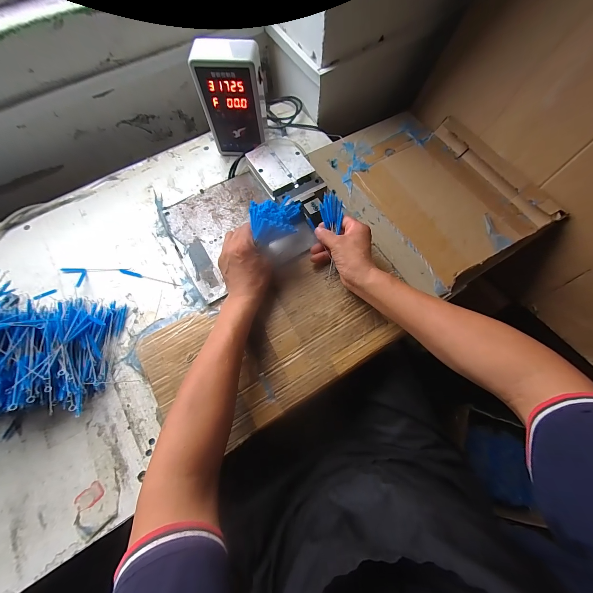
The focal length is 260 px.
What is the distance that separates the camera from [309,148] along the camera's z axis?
23.07 inches

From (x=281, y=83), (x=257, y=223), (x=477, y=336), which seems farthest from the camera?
(x=281, y=83)

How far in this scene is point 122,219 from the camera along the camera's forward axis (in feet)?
1.714

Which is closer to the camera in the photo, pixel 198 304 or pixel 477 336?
pixel 477 336

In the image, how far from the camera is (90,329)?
417 millimetres

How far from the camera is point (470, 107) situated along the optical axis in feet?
1.855

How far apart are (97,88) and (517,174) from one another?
85.6 cm

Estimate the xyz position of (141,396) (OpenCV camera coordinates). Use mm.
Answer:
(-240, 155, 403)

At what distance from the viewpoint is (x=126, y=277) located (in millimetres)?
478

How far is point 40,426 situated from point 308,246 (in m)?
0.504

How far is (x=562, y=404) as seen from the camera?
23.7cm

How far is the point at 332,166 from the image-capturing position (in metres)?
0.557

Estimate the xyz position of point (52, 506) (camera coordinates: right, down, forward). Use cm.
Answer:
(-33.2, 28.5, 35.4)

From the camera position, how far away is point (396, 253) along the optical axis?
48.3 cm

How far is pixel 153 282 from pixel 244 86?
1.236 feet

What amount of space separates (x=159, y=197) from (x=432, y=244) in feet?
1.818

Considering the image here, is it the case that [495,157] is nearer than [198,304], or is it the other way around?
[198,304]

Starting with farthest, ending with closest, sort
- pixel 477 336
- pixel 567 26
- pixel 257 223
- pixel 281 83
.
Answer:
1. pixel 281 83
2. pixel 567 26
3. pixel 257 223
4. pixel 477 336

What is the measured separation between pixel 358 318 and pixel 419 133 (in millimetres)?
476

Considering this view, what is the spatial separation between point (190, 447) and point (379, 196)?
0.522 meters

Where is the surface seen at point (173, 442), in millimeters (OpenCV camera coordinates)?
(-118, 141, 250)

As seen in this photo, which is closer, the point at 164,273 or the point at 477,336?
the point at 477,336

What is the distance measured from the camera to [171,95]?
1.983ft
